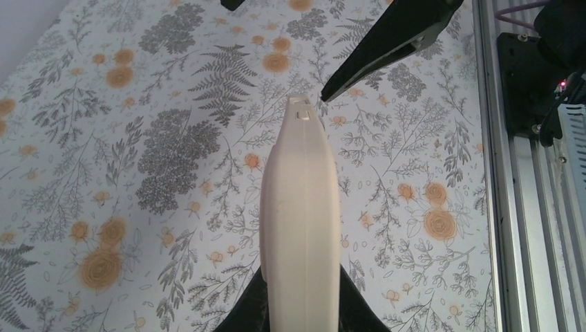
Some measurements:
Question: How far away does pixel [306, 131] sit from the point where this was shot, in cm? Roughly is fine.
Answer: approximately 8 cm

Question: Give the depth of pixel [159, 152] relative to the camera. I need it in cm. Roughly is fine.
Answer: approximately 40 cm

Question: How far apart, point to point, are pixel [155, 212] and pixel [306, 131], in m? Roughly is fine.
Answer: approximately 0.34 m

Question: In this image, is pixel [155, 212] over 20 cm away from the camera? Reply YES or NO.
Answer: YES

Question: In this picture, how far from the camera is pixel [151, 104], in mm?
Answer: approximately 431 mm

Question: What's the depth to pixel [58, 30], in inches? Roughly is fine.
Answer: approximately 19 in

